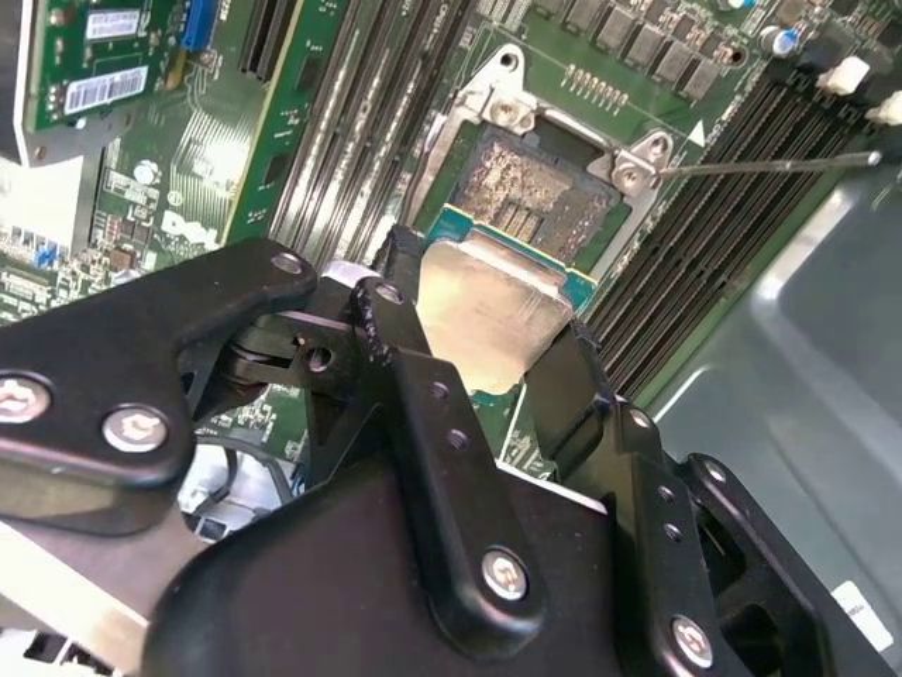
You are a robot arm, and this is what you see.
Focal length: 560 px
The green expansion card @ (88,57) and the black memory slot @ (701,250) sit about 188 millimeters from each other.
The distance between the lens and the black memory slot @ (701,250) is 199 millimeters.
